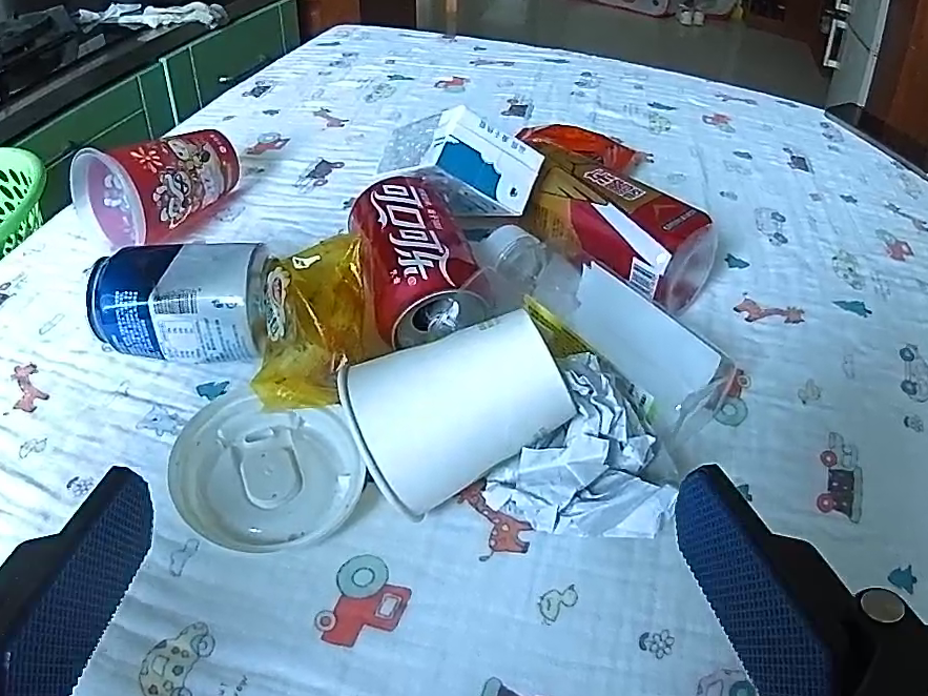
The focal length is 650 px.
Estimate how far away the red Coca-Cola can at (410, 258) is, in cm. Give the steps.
True size ~ 5.6 cm
Opposite edges: (365, 272), (467, 242)
Apparent size = sqrt((467 - 365)**2 + (272 - 242)**2) = 106 px
Depth = focal length * true size / apparent size = 650 * 5.6 / 106 = 34.3 cm
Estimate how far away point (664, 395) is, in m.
0.305
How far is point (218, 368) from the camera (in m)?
0.365
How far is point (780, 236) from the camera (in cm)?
44.7
